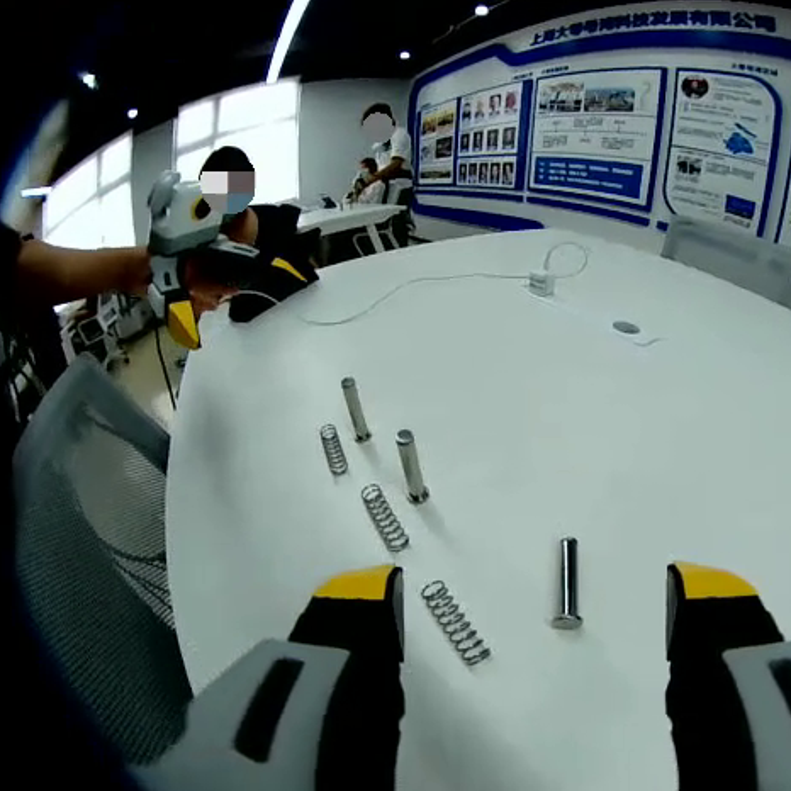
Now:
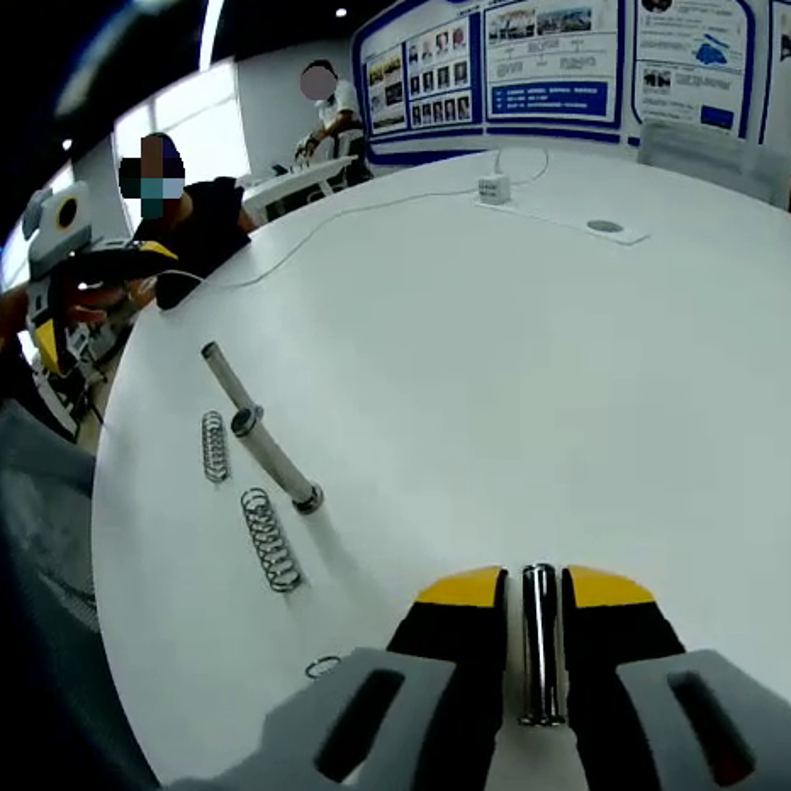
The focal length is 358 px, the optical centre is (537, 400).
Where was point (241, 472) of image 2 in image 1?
[358, 471]
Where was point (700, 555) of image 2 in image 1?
[663, 550]
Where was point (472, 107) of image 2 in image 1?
[516, 174]
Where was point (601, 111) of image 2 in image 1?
[635, 193]
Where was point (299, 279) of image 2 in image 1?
[381, 333]
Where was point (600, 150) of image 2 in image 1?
[630, 234]
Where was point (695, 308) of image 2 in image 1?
[684, 400]
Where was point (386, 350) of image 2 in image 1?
[468, 407]
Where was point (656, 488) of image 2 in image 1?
[640, 510]
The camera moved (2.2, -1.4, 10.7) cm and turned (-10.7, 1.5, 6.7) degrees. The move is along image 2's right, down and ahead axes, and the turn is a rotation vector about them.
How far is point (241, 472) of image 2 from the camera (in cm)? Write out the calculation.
Same point in image 1: (358, 471)
Lens distortion: too large to triangulate
Estimated depth ≈ 14.5 cm
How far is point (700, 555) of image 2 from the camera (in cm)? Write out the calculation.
Same point in image 1: (663, 550)
Lens distortion: too large to triangulate
Estimated depth ≈ 12.3 cm
